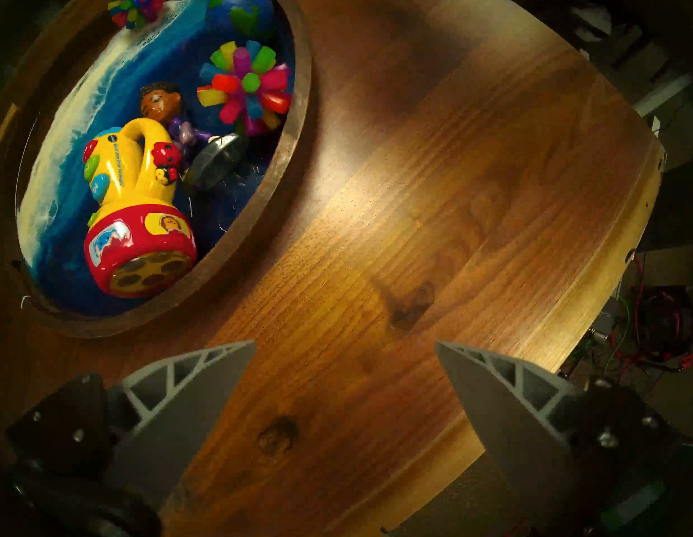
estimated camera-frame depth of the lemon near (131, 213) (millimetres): Not in frame.
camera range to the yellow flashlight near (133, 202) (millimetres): 163
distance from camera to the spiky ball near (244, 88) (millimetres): 188
